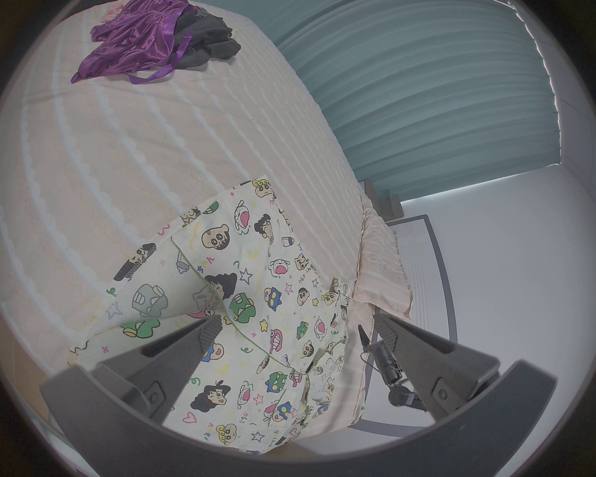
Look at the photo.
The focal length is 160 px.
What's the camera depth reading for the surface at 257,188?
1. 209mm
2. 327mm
2
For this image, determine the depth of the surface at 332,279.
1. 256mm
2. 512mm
2
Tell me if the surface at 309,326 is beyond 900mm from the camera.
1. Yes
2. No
2
